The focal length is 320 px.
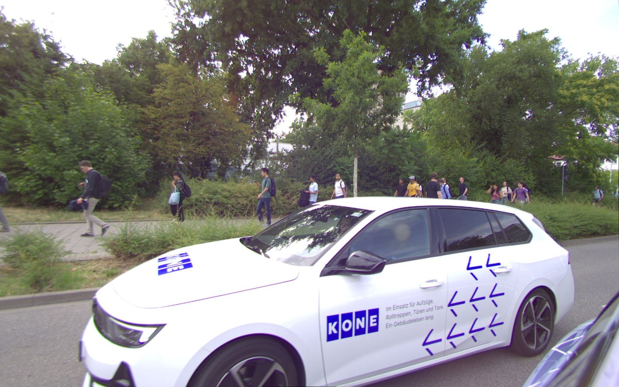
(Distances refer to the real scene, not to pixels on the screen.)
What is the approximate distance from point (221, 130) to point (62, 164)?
14720 millimetres

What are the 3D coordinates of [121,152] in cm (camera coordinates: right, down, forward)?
(-740, -146, 1286)

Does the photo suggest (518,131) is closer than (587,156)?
Yes

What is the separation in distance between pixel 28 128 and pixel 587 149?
30272 millimetres

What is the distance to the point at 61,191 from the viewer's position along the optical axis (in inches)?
453

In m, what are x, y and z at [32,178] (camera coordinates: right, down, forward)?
(-10.24, -0.41, 12.03)

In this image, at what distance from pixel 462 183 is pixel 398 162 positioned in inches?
131

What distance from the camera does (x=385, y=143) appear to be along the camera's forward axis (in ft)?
55.5

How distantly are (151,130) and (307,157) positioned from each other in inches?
581

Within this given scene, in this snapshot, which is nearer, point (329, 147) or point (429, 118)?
point (329, 147)

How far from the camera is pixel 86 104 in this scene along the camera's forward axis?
12090 millimetres

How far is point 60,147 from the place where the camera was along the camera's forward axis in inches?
434

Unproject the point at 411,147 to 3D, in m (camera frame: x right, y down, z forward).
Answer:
(5.06, -1.96, 15.30)

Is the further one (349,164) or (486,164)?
(486,164)

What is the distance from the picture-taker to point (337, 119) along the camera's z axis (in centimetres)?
636

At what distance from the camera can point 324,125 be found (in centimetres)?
739

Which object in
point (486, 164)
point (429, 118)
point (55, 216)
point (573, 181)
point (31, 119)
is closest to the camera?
point (55, 216)

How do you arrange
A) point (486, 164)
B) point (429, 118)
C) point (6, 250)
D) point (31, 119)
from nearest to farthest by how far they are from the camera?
point (6, 250), point (31, 119), point (486, 164), point (429, 118)

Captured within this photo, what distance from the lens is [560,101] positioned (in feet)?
75.8

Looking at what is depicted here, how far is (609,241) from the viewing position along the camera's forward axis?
9801 millimetres

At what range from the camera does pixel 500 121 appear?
21.8 m

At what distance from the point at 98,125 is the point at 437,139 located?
75.3 feet

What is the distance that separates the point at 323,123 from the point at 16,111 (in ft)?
37.6
